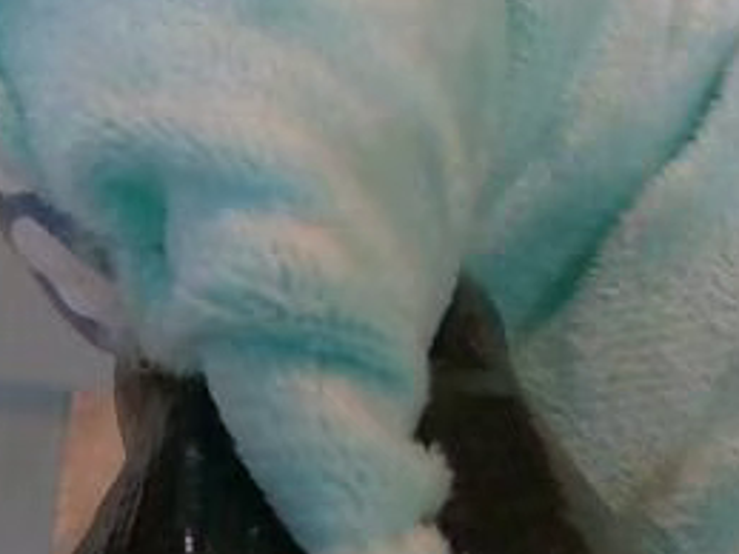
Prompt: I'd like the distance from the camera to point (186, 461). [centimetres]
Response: 6.3 cm.

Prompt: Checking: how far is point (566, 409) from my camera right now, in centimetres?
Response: 10.4 cm.

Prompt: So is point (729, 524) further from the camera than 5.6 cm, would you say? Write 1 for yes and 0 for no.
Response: 1

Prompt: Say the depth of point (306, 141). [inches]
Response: 2.7 in.

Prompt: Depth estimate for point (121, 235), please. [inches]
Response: 2.7 in.

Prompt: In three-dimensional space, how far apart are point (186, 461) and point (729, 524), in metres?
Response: 0.051 m.

